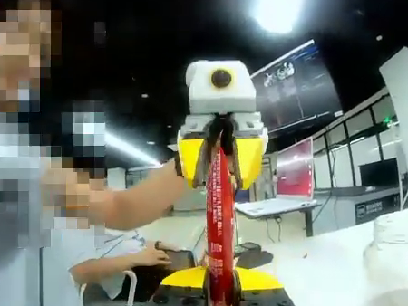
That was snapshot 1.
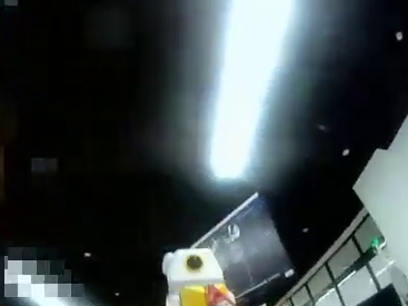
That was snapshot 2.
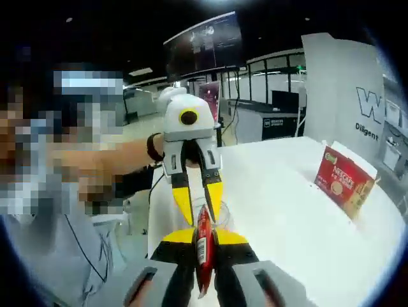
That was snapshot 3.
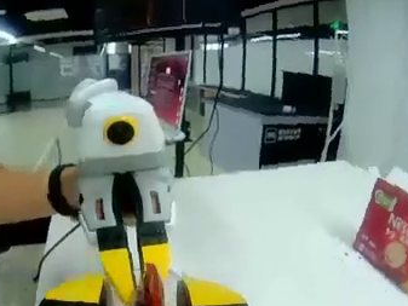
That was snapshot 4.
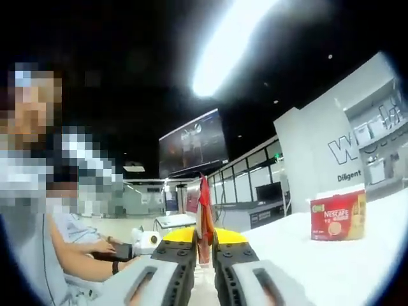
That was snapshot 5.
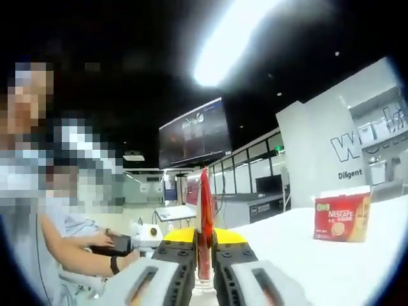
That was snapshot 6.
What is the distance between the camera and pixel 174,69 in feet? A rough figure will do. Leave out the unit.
5
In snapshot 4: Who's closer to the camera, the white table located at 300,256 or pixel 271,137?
white table located at 300,256
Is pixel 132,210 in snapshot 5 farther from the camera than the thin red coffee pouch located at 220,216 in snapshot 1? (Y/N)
Y.
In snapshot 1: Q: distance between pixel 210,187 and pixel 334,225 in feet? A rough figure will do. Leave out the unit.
8
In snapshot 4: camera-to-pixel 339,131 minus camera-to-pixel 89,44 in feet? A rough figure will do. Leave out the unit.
-6
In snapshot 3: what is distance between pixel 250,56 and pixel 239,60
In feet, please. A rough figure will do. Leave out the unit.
15
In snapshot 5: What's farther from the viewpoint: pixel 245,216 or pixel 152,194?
pixel 152,194
